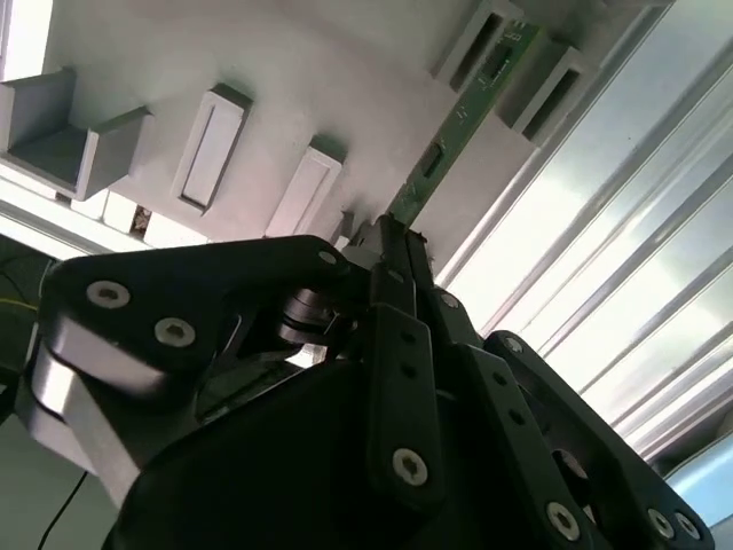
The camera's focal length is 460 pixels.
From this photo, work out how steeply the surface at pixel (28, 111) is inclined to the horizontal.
87 degrees
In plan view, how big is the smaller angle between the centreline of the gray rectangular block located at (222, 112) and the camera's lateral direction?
61 degrees
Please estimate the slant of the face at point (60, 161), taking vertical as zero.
8 degrees
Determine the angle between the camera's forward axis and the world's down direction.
31 degrees
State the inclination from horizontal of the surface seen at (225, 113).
11 degrees
